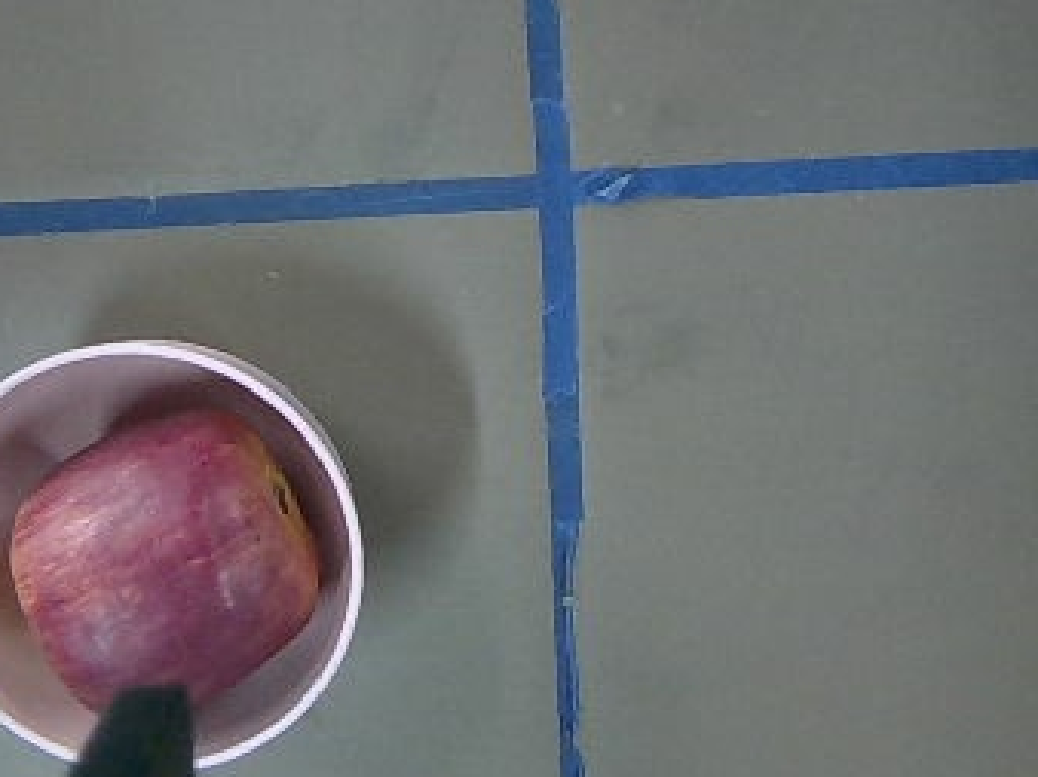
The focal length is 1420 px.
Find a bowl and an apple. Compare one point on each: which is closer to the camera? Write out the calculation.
Bowl: at (71, 396), depth ≈ 40.2 cm
Apple: at (160, 555), depth ≈ 35.6 cm
Compare the depths: 35.6 < 40.2
Closer: apple
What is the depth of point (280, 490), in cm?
38.2
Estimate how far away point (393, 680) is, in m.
0.433
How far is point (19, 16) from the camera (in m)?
0.405
